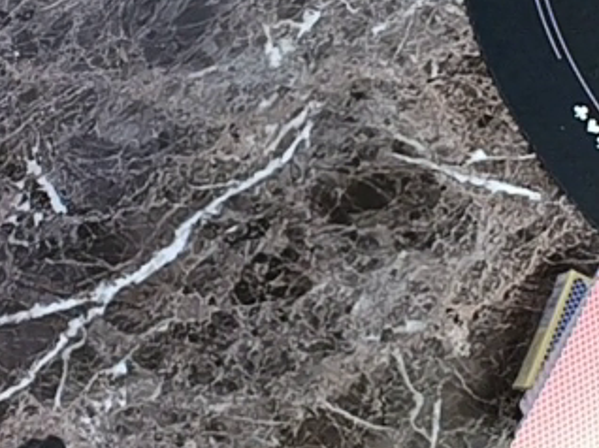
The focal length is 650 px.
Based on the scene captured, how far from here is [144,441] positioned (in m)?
0.314

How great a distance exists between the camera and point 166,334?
32.6 centimetres

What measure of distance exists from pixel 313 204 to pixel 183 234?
7.0cm

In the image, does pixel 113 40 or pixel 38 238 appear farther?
pixel 113 40

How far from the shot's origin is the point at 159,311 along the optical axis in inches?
12.91

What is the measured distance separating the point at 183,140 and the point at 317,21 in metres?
0.104

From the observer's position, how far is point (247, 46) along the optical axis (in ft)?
1.177

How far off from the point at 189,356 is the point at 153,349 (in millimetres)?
19

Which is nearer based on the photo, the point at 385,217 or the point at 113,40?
the point at 385,217

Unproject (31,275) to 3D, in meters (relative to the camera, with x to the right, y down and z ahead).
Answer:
(-0.146, 0.031, 0.333)

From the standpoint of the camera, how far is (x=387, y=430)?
1.030 ft

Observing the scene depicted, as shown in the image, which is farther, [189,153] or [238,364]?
[189,153]

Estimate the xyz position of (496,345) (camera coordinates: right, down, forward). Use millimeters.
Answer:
(101, 64, 321)

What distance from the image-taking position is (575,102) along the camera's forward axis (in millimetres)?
346

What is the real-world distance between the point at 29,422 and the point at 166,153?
6.52 inches

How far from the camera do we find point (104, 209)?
13.37 inches

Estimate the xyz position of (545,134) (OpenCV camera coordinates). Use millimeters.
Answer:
(138, -48, 343)

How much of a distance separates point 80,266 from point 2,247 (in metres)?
0.049

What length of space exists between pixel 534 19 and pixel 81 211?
0.286m

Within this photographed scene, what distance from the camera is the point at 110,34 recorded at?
0.362 meters

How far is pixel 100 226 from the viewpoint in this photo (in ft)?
1.109
